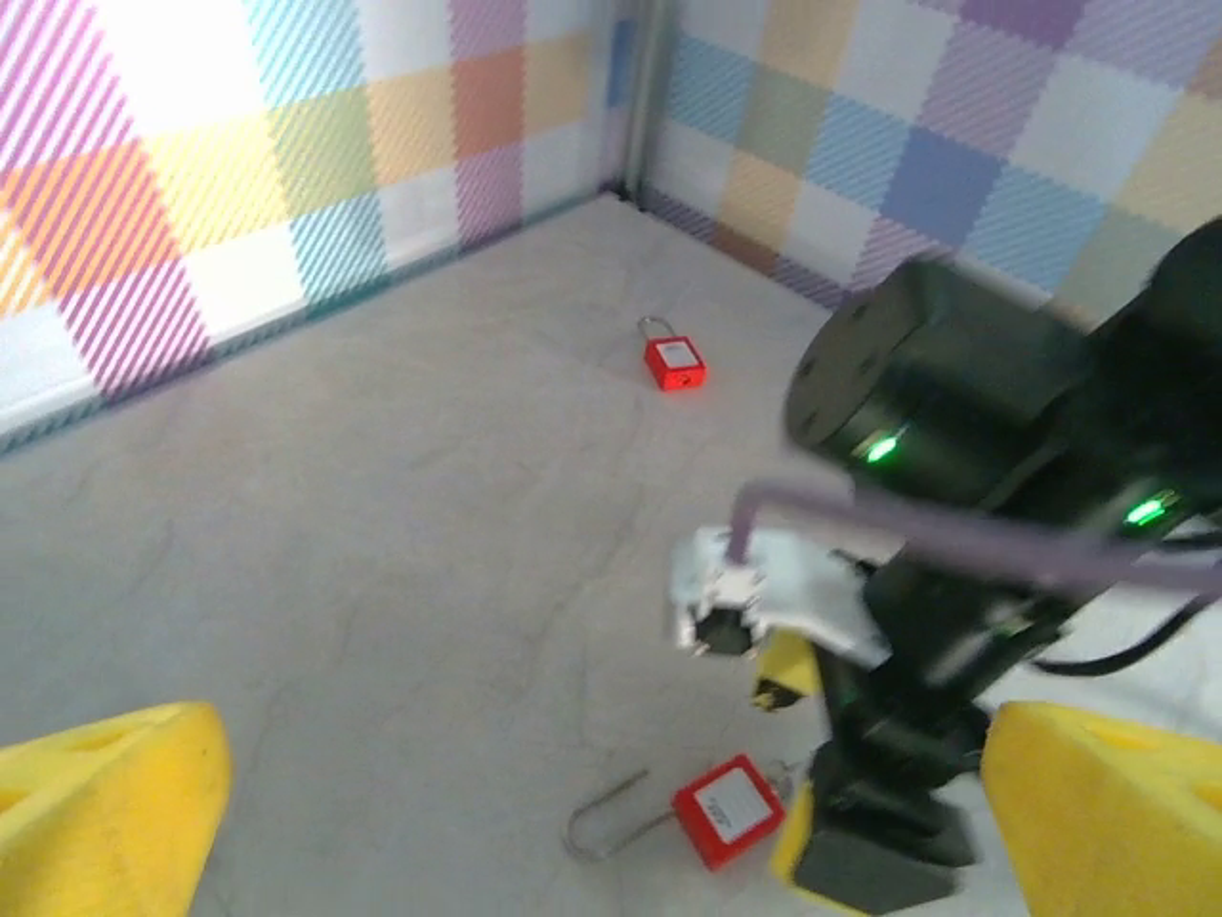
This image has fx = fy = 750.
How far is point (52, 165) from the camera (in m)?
0.460
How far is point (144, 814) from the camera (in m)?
0.078
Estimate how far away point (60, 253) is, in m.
0.489
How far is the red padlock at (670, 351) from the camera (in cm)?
65.6
